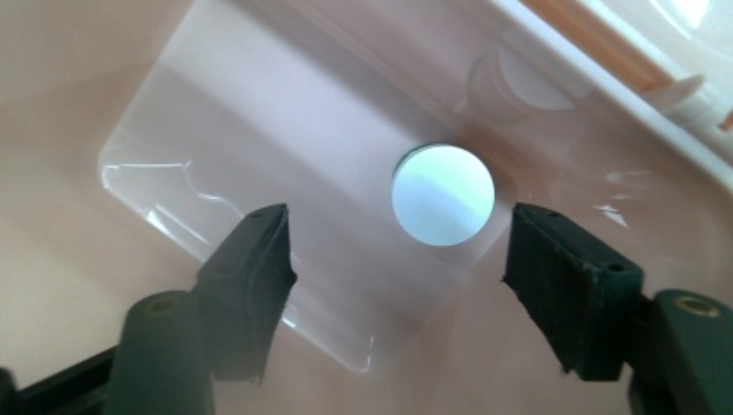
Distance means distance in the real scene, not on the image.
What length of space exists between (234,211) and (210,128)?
4.7 cm

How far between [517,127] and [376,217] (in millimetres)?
86

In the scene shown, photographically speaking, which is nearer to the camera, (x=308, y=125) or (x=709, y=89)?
(x=709, y=89)

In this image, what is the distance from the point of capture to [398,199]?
15.2 cm

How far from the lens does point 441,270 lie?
21.0 cm

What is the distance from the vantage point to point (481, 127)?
0.637ft

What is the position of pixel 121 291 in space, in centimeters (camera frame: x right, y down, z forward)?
(-10.6, 3.7, 16.2)

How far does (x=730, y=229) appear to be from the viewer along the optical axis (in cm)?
8.1

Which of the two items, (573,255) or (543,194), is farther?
(543,194)

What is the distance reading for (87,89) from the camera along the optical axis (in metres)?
0.179

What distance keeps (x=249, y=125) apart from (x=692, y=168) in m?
0.186

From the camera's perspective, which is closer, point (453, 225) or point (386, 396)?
point (453, 225)

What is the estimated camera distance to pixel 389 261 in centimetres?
21.1

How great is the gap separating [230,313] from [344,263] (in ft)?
0.472

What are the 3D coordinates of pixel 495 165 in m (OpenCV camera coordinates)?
(0.069, -0.022, 0.199)

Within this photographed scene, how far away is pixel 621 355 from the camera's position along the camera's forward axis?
7.1 centimetres

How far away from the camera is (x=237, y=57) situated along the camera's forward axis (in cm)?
20.0

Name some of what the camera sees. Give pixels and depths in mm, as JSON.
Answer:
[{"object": "box", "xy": [260, 111], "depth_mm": 203}, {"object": "bottle", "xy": [443, 192], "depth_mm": 151}]
